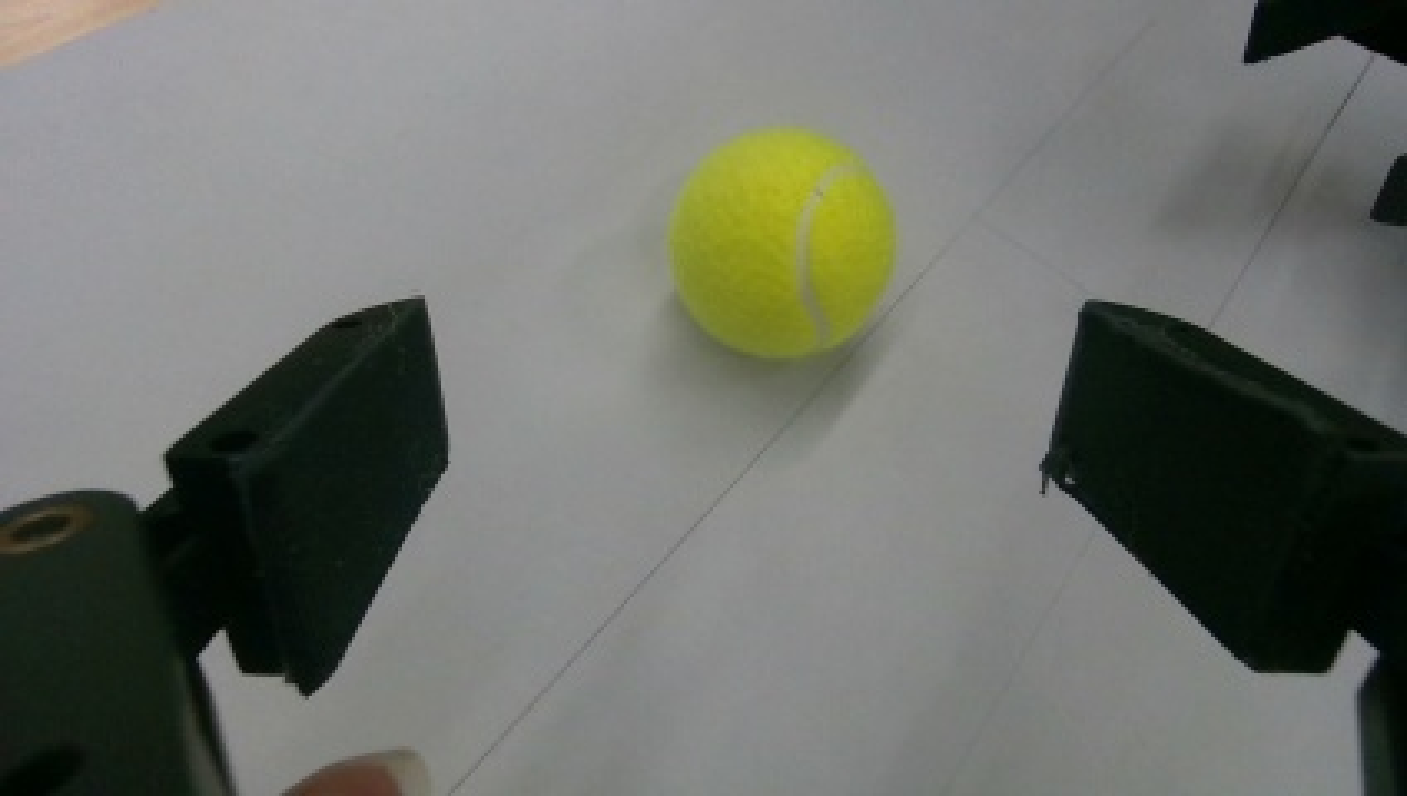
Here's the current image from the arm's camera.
So how far away from us is the tennis ball in this picture? Answer in cm. Format: JSON
=> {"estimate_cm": 18.4}
I need the width of the tennis ball. Answer in cm. Format: JSON
=> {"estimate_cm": 6.2}
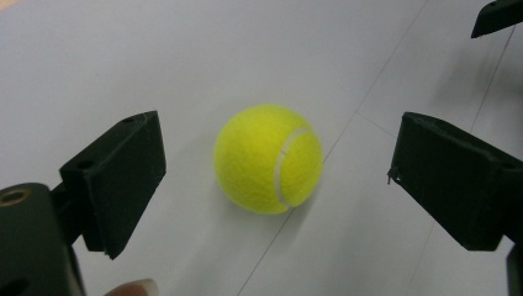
So how far away from us is the bright yellow-green felt tennis ball in this picture? Answer in cm. Format: JSON
=> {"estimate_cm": 13.6}
I need the width of the bright yellow-green felt tennis ball. Answer in cm. Format: JSON
=> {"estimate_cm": 6.0}
